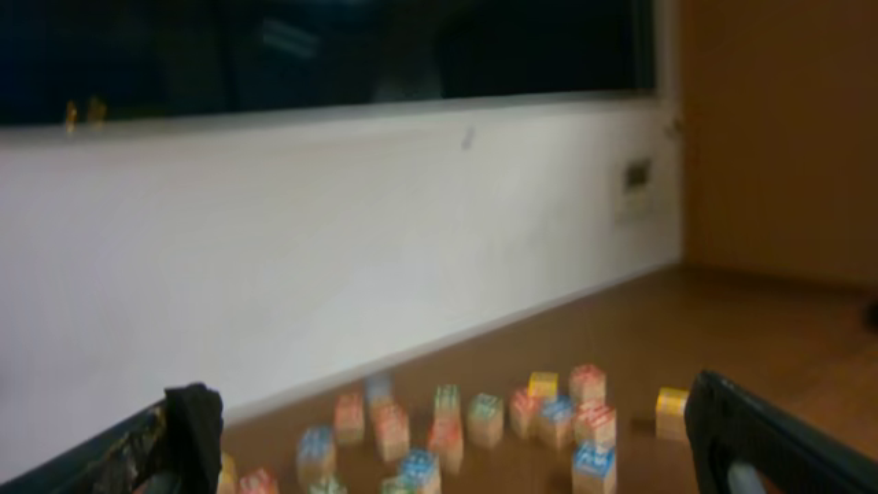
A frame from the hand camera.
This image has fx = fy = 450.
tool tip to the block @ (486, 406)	43.4 centimetres
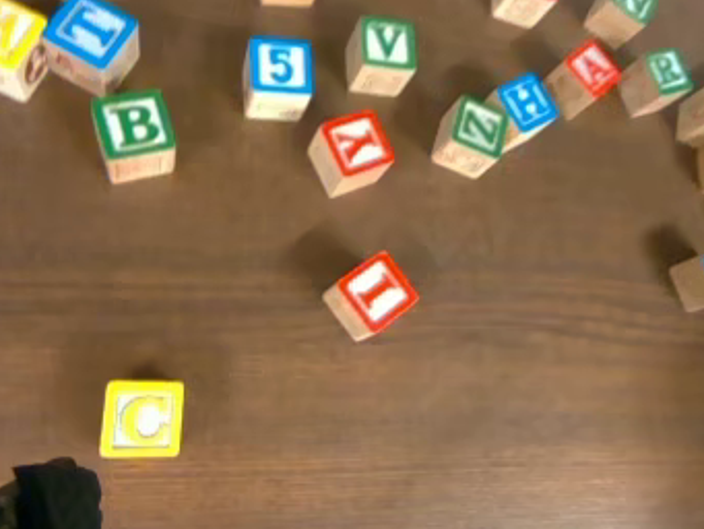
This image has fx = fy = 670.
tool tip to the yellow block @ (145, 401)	21.3 centimetres
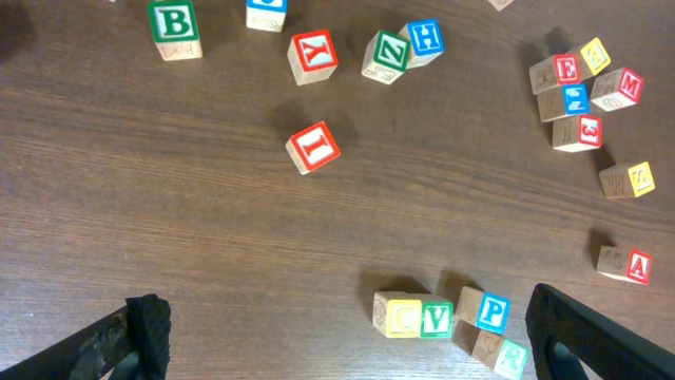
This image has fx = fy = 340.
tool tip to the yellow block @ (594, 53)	41.1 centimetres
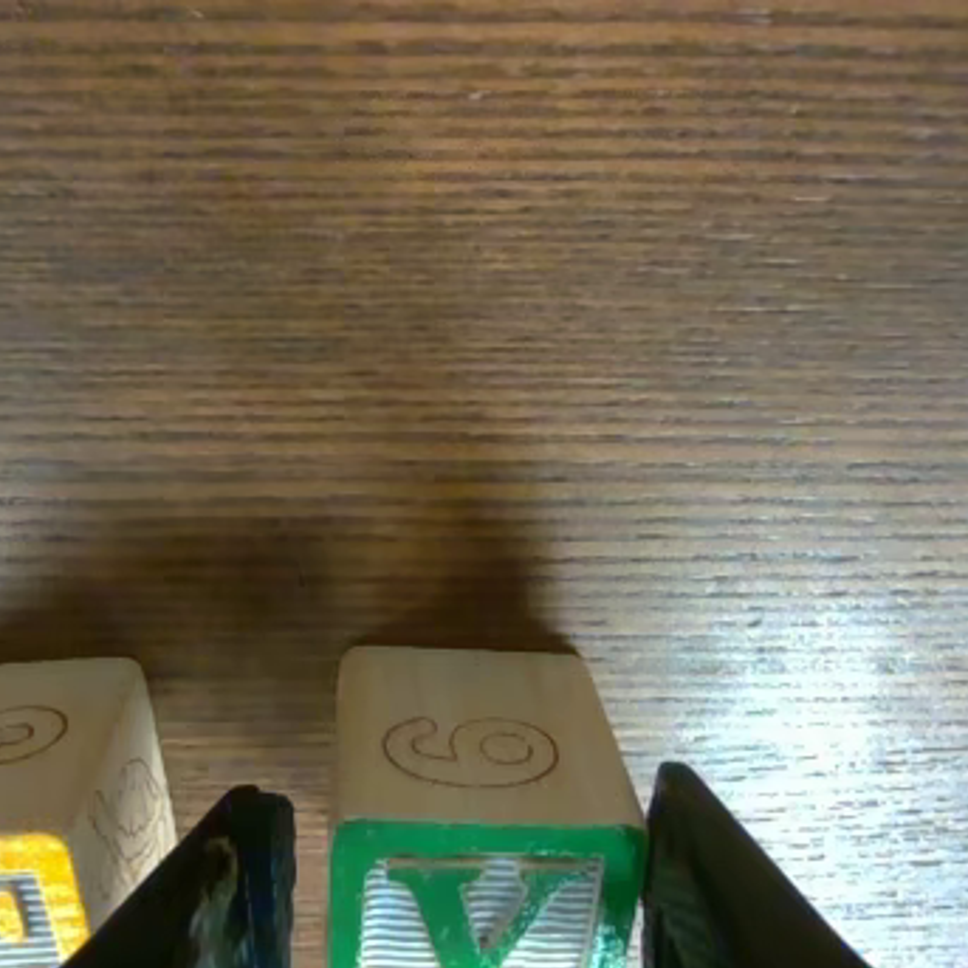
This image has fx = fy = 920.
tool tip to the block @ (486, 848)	1.2 centimetres
